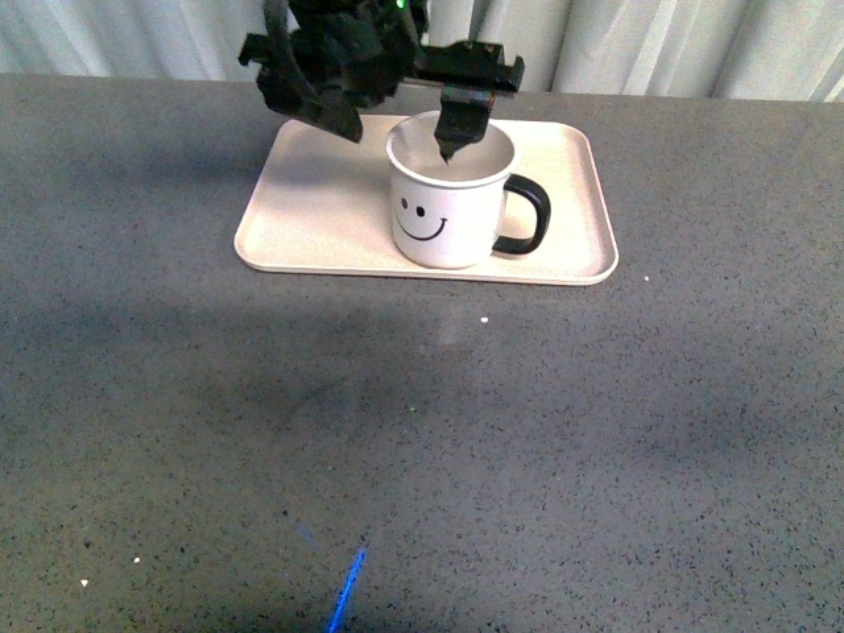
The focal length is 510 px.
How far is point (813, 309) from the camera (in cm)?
40.4
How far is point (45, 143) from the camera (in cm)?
52.7
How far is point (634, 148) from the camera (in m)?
0.532
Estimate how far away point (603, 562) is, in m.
0.281
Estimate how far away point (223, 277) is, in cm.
41.3
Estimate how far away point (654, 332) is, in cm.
38.4
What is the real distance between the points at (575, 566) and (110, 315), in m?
0.362
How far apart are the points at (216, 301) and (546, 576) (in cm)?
30.0
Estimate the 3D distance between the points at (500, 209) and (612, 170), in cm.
18.4
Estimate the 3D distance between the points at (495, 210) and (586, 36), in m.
0.312
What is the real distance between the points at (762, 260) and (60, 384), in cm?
54.8
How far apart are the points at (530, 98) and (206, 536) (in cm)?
55.2
